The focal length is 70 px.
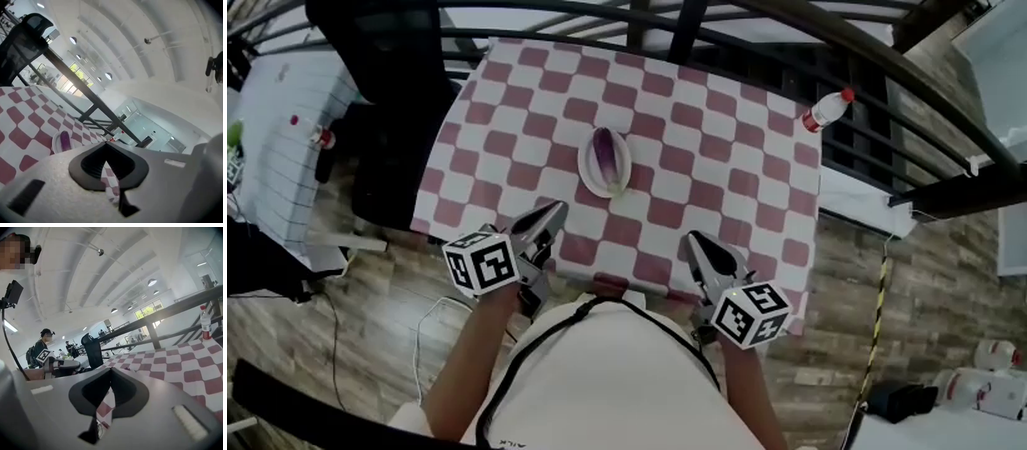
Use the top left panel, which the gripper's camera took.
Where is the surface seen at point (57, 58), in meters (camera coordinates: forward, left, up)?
(0.367, 0.465, 0.482)

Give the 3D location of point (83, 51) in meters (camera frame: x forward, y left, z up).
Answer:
(4.483, 2.491, 5.698)

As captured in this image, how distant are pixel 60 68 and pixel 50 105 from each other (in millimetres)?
343

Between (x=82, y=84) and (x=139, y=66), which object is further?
(x=139, y=66)

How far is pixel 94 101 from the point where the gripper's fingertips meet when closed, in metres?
0.616

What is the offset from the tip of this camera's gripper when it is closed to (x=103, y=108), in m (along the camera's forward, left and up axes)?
(0.641, 0.081, 0.085)

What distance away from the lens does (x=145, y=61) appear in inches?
104.17

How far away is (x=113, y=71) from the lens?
5184 mm

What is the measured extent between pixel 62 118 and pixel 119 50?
15.241 feet

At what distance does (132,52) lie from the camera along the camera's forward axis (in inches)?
106.24

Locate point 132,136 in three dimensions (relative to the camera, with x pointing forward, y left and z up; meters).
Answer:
(1.212, -0.410, -0.477)

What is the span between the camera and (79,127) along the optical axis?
22.00 inches

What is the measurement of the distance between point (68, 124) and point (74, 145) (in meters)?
0.186

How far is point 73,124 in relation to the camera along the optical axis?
1.646 ft

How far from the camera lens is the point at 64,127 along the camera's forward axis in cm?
38.7

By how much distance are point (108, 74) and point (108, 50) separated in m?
1.734

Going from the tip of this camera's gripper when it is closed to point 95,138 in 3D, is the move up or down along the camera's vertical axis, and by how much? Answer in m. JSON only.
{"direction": "down", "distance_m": 0.229}

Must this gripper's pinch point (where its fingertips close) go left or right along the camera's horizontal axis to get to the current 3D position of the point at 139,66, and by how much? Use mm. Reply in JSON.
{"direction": "right", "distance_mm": 1640}

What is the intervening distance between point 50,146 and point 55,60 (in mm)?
680

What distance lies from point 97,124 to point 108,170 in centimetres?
55.3

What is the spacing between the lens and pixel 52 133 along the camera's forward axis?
27.4cm

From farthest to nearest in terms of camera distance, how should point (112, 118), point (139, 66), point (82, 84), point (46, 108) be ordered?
point (139, 66), point (112, 118), point (82, 84), point (46, 108)

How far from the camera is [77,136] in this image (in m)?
0.441

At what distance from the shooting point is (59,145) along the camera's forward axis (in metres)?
0.262

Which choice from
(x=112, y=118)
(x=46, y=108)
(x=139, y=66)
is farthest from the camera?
(x=139, y=66)

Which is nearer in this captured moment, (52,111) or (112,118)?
(52,111)

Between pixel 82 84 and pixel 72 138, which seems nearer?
pixel 72 138
